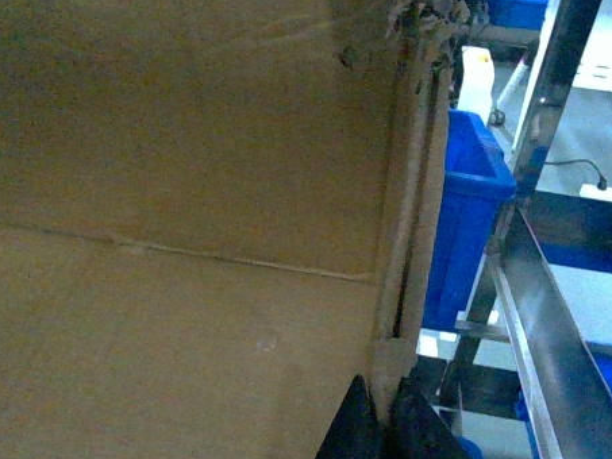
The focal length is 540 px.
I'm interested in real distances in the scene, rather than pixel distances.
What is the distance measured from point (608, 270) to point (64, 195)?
772mm

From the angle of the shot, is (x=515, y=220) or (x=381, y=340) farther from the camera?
(x=515, y=220)

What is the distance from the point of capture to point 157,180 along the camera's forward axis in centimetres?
29.7

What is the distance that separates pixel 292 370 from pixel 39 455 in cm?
13.1

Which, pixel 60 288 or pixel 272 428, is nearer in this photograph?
pixel 272 428

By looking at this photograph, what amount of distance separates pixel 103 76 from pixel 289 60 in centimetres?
8.9

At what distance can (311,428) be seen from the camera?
26.8cm

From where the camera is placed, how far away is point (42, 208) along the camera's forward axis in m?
0.336

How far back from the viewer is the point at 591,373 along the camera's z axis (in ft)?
1.410

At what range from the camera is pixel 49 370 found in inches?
11.53

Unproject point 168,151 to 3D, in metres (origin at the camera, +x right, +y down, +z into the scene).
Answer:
(-0.070, -0.039, 0.279)

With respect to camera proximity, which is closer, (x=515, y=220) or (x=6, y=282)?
(x=6, y=282)

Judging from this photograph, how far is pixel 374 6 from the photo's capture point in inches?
7.54

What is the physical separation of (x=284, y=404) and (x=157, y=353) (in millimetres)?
78

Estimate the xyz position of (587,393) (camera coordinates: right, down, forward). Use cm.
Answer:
(23.4, 13.7, 43.0)

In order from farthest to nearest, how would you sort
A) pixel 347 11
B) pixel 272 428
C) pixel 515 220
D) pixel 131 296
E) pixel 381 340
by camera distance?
pixel 515 220, pixel 131 296, pixel 272 428, pixel 347 11, pixel 381 340

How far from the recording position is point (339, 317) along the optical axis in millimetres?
307

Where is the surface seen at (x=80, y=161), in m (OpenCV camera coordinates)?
(-0.121, -0.036, 0.297)

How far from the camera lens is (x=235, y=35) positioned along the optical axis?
0.222 meters

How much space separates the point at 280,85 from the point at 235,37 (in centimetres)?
2.6

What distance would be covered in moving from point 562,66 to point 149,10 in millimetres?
635

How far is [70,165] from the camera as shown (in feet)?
0.990

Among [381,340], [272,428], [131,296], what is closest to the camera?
[381,340]
